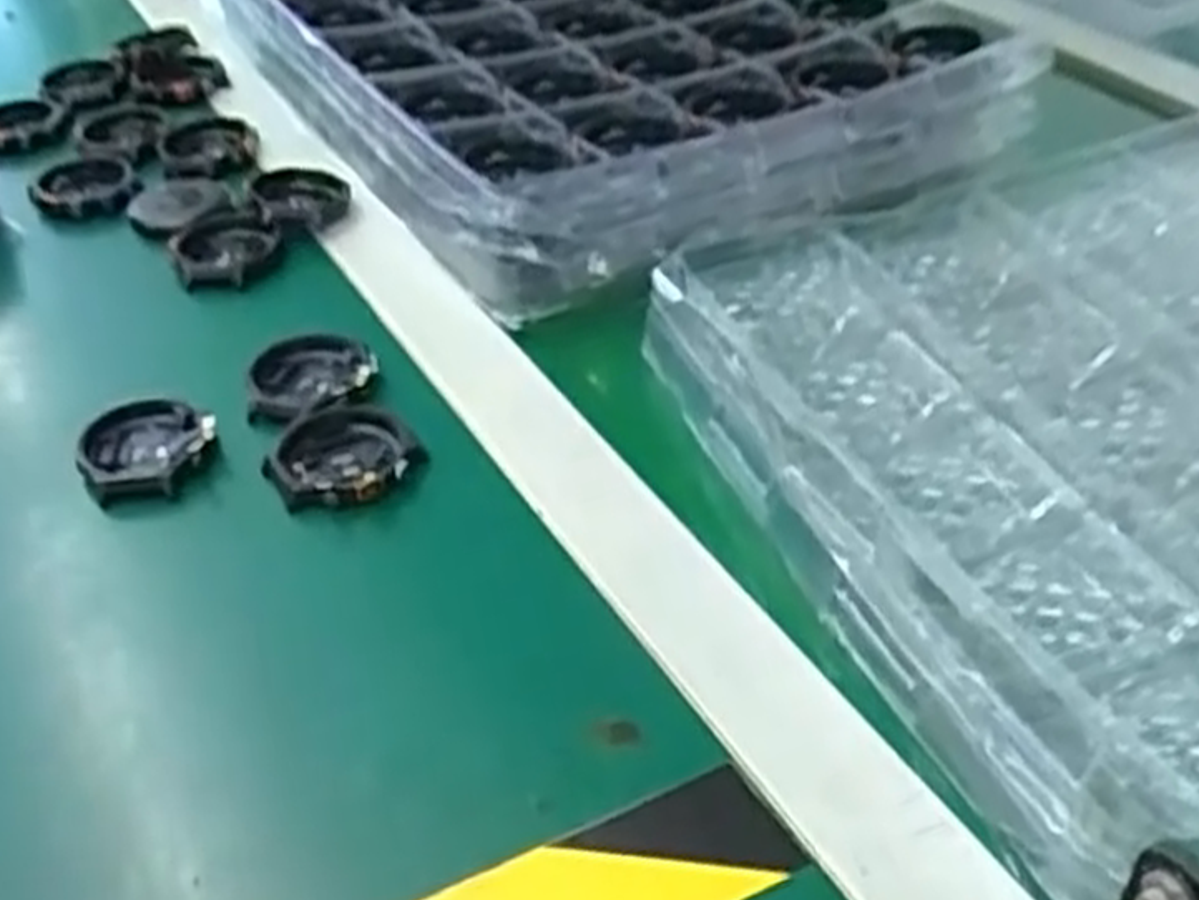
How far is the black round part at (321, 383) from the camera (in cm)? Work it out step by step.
Endpoints: (247, 410), (378, 362)
Real size ≈ 5.5 cm
Apparent size = sqrt((378 - 247)^2 + (410 - 362)^2) = 140 px
Focal length ≈ 1310 px
Distance = focal length * real size / apparent size = 1310 * 5.5 / 140 = 51.5 cm
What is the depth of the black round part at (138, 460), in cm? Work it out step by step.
Endpoints: (76, 448), (217, 448)
Real size ≈ 5.3 cm
Apparent size = 217 - 76 = 141 px
Distance = focal length * real size / apparent size = 1310 * 5.3 / 141 = 49.2 cm
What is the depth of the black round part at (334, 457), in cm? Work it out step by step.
Endpoints: (264, 458), (426, 458)
Real size ≈ 6.0 cm
Apparent size = 426 - 264 = 162 px
Distance = focal length * real size / apparent size = 1310 * 6.0 / 162 = 48.5 cm
